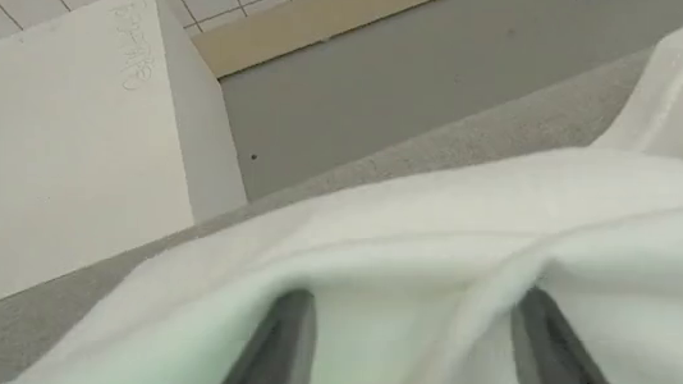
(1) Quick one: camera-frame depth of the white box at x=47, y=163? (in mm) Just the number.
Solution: 531
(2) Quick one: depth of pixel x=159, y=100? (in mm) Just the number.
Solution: 534
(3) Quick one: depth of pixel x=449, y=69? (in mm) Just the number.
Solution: 679
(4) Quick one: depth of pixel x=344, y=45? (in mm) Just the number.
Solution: 731
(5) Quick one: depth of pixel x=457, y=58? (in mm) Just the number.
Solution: 683
